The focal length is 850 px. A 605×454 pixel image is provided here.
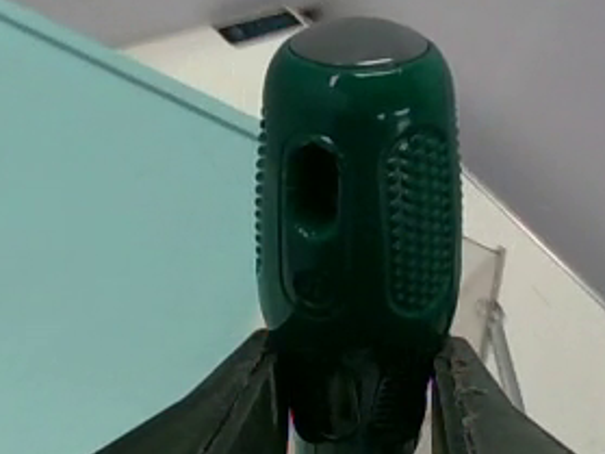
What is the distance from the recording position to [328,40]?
0.114m

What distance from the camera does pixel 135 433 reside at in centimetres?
10.0

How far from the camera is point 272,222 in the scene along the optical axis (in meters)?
0.119

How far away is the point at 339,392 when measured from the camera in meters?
0.126

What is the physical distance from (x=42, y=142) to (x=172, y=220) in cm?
7.3

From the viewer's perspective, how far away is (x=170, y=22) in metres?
0.883

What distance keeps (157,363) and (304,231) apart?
0.263 m

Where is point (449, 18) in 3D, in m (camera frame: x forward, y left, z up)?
(0.905, -0.158, 0.222)

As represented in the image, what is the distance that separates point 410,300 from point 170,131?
0.354 metres

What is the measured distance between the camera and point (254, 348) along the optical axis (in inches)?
5.27

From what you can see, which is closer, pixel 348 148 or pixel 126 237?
pixel 348 148

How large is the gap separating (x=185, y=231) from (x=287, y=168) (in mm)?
308

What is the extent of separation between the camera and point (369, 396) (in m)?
0.125

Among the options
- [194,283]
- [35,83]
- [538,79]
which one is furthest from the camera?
[538,79]

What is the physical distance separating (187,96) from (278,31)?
49.6 cm

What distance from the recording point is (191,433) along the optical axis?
0.320 feet

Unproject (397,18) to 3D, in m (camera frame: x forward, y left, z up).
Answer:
(0.956, -0.108, 0.233)

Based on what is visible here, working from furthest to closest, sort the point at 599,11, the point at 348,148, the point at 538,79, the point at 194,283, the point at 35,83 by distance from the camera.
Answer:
the point at 538,79, the point at 599,11, the point at 35,83, the point at 194,283, the point at 348,148

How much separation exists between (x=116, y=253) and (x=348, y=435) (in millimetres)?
283

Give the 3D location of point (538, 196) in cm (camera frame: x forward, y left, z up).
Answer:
(90.8, -25.7, 3.3)

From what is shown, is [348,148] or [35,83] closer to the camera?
[348,148]

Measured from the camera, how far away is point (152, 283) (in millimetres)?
392

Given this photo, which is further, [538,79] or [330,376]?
[538,79]
